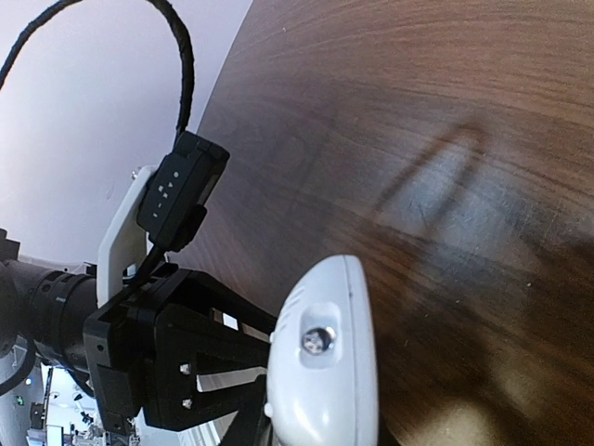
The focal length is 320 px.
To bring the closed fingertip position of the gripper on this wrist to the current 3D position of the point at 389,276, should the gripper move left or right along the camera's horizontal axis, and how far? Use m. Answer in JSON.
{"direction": "right", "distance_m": 0.040}

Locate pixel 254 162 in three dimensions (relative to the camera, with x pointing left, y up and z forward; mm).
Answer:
(46, 58, 304)

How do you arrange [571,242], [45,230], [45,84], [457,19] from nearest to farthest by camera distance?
[571,242] < [457,19] < [45,84] < [45,230]

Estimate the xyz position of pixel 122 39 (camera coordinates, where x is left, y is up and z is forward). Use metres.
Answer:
(0.361, 0.367, 0.493)

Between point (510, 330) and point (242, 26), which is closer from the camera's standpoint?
point (510, 330)

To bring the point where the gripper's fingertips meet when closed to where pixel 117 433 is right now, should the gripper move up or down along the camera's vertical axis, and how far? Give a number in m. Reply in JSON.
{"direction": "down", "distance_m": 0.046}

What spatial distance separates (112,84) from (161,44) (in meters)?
0.127

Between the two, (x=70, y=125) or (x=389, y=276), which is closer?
(x=389, y=276)

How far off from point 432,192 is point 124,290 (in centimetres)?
14.8

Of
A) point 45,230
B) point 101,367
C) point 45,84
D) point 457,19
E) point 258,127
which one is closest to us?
point 101,367

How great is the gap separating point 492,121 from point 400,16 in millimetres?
110

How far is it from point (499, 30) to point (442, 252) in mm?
110

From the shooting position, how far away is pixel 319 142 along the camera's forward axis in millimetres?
217

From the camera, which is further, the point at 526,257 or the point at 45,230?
the point at 45,230

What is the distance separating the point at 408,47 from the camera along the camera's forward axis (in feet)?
0.523

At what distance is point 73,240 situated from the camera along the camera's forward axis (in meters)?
0.592

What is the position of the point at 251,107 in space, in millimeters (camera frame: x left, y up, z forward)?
(60, 134, 353)

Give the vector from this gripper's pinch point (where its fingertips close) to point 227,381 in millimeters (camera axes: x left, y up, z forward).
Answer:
(70, -94, 169)

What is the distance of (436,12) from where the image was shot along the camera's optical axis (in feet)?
0.473

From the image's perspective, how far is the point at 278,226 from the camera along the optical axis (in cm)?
23.7

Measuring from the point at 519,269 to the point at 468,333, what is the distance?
3.1cm

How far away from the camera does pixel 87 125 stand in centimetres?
52.4

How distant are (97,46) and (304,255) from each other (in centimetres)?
62.1

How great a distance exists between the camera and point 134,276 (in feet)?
0.449

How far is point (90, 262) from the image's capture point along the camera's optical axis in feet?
2.058

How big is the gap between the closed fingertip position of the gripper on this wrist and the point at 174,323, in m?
0.063

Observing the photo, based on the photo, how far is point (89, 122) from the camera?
1.716 ft
